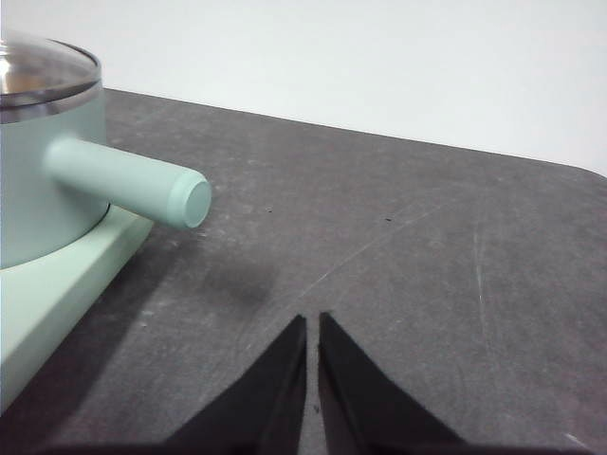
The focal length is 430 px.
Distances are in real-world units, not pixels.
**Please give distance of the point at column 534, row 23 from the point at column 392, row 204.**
around 36.2 cm

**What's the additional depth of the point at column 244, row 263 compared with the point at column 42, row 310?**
around 14.7 cm

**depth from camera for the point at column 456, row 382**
around 28.3 cm

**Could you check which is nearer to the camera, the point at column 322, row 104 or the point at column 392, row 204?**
the point at column 392, row 204

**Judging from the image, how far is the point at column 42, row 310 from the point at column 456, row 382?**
around 24.7 cm

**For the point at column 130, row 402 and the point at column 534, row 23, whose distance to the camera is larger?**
the point at column 534, row 23

